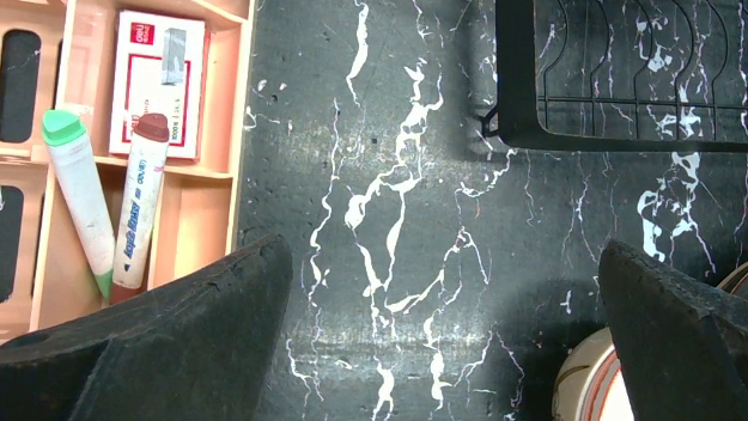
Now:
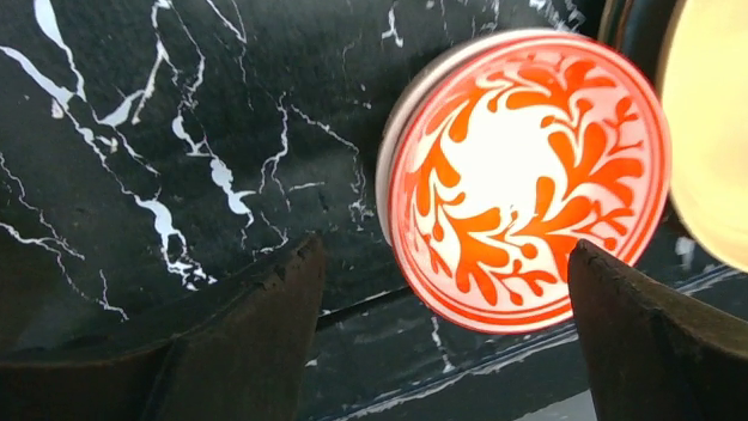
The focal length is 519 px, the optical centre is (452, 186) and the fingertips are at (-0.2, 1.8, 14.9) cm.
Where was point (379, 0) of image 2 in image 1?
[565, 283]
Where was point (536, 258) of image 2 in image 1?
out of view
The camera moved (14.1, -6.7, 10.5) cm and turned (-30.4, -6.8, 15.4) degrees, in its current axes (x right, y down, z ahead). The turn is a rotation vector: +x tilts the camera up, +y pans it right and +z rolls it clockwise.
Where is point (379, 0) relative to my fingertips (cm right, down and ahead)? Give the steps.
Match in image 1: (565, 283)
Lens distortion: small
With the camera's turn undone = (565, 283) rotated by (30.4, 6.8, -15.4) degrees = (626, -47)
Parallax in x = 626 − 379 = 247 px
Pixels from centre = 626 − 452 = 174 px
Depth = (focal length × move right − pixels from centre × move ahead) ÷ parallax = (519 × 14.1 − 174 × 10.5) ÷ 247 = (7317.9 − 1827) ÷ 247 = 5490.9 ÷ 247 = 22.2 cm
Right of the camera = (x − centre x) × depth ÷ focal length = (379 − 452) × 22.2 ÷ 519 = -3.1 cm
Down from the camera = (y − centre y) × depth ÷ focal length = (0 − 186) × 22.2 ÷ 519 = -8.0 cm
From the fingertips = (right, down, depth) − fingertips = (-3.1, -8.0, 22.2) − (-0.2, 1.8, 14.9) = (-2.9, -9.8, 7.3) cm
Between the fingers? no
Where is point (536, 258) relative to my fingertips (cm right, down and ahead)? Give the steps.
Match in image 1: out of view, so can't triangulate
Estimated depth ≈ 23.1 cm
Right of the camera = (x − centre x) × depth ÷ focal length = (536 − 452) × 23.1 ÷ 519 = 3.7 cm
Down from the camera = (y − centre y) × depth ÷ focal length = (258 − 186) × 23.1 ÷ 519 = 3.2 cm
From the fingertips = (right, down, depth) − fingertips = (3.7, 3.2, 23.1) − (-0.2, 1.8, 14.9) = (3.9, 1.4, 8.2) cm
Between the fingers? no
